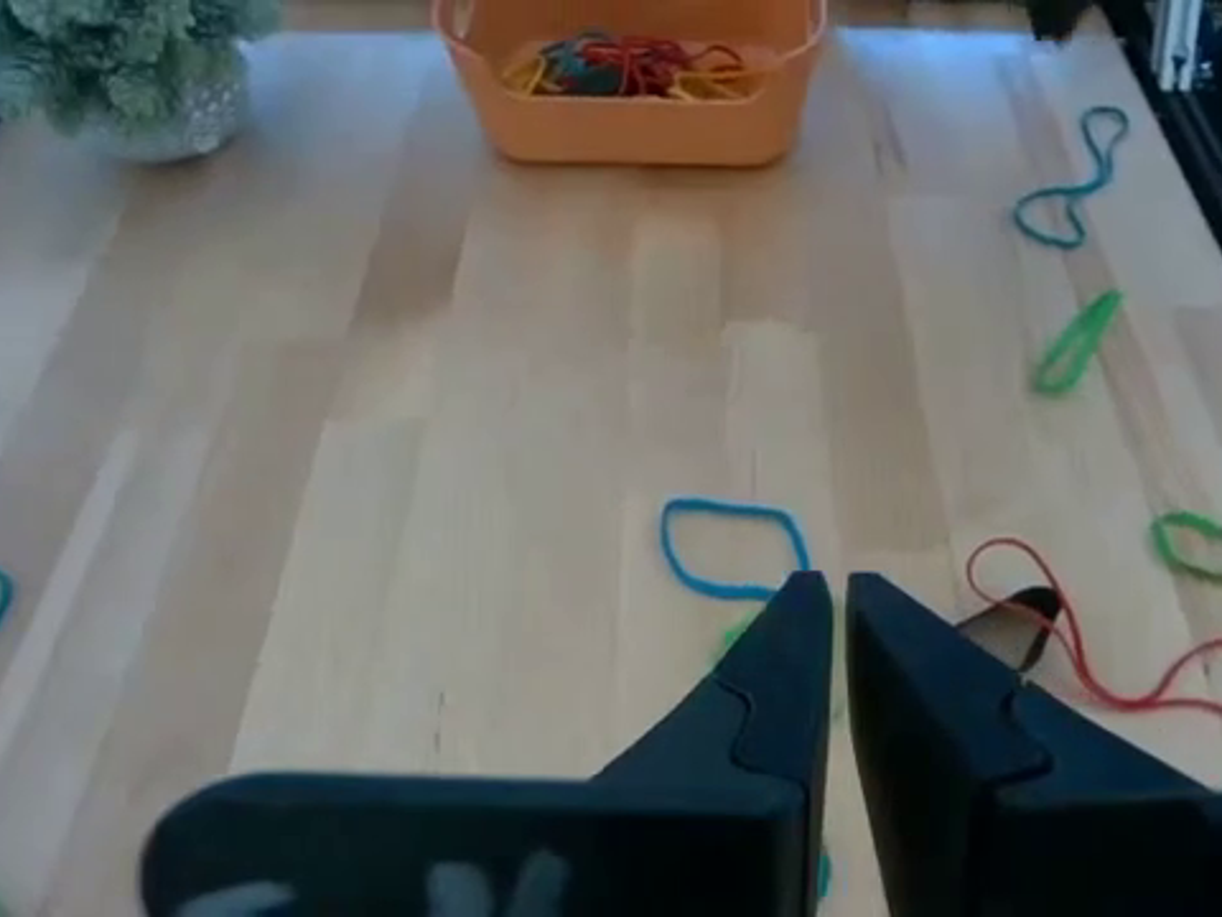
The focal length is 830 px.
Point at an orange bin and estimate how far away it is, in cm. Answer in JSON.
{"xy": [548, 128], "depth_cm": 45.1}
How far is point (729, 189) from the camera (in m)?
0.472
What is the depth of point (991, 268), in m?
0.445
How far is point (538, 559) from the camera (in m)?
0.347
